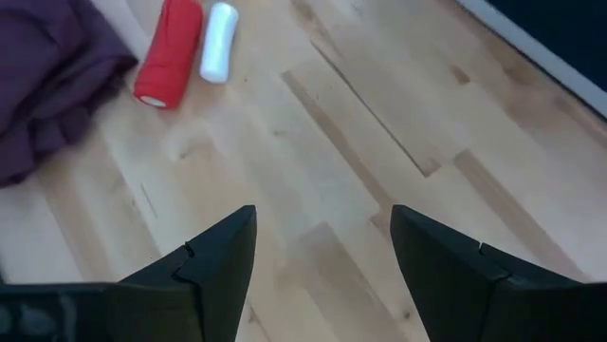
Input: Would tapping the maroon cloth at <66, 57> from the left move it closer to the middle of the image?
Output: Yes.
Input: For the shortest reach from an image edge to the maroon cloth at <66, 57>, should the arm enter from the right or left edge?
Output: Left.
Input: Would moving the gripper right in the camera's view bring it closer to the small white roll at <224, 13>?
Output: No.
Input: With y growing downward, would a filter keeping objects whose y is smaller than the y of the small white roll at <224, 13> keep the red roll at <161, 82>?
Output: No.
Input: Were the photo printed and hung upside down on a wall, which of the red roll at <161, 82> or the small white roll at <224, 13> would be seen nearer the floor?
Output: The small white roll.
